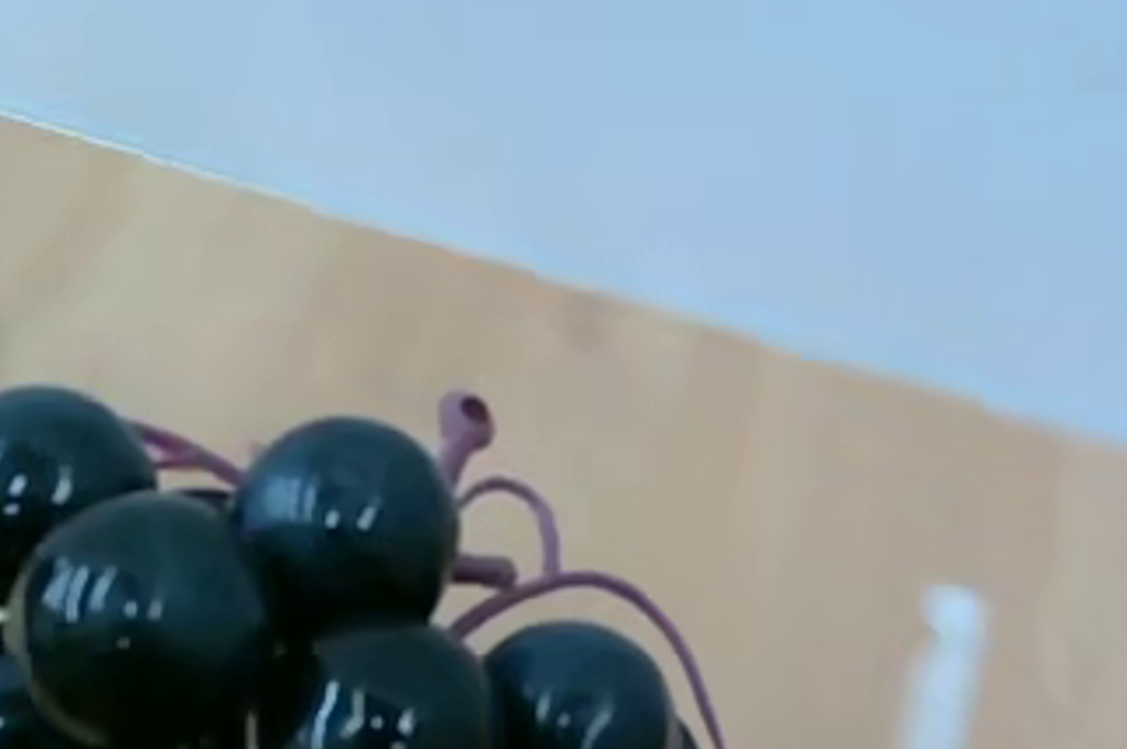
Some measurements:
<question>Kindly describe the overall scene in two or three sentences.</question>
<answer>A cluster of glossy, dark spheres with thin purple stems occupies the lower left, resembling a bunch of artificial grapes. Behind it is a light brown surface with a wood-like appearance, bordered by a pale blue area along a slanting edge. A blurry, whitish upright object appears at the lower right.</answer>
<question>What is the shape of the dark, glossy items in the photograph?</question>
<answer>Round, like spheres</answer>
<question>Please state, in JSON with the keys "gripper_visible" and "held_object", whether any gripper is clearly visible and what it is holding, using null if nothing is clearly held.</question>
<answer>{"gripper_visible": false, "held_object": null}</answer>
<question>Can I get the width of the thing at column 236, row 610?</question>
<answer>1.9 cm.</answer>
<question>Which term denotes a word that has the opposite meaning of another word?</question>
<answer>A word with the opposite meaning of another is called an antonym.</answer>
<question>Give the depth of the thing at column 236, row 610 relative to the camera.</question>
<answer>11.1 cm.</answer>
